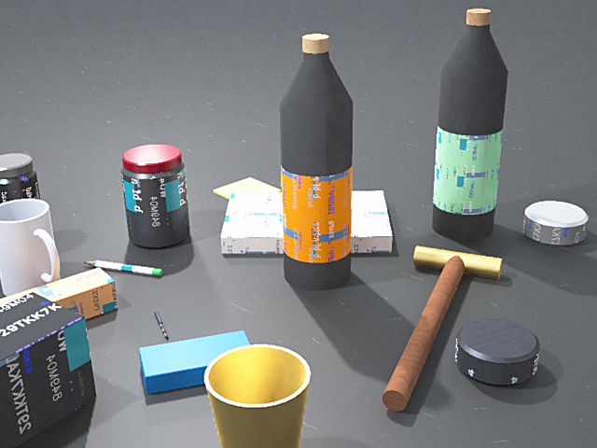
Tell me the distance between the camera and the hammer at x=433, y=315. 91.4 centimetres
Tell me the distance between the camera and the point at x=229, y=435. 67.7 centimetres
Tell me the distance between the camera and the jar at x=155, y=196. 109.4 centimetres
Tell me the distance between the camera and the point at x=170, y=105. 179.2 centimetres
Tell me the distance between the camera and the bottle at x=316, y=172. 95.1 centimetres
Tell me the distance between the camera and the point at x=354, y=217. 115.9 centimetres
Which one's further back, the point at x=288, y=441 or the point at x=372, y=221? The point at x=372, y=221
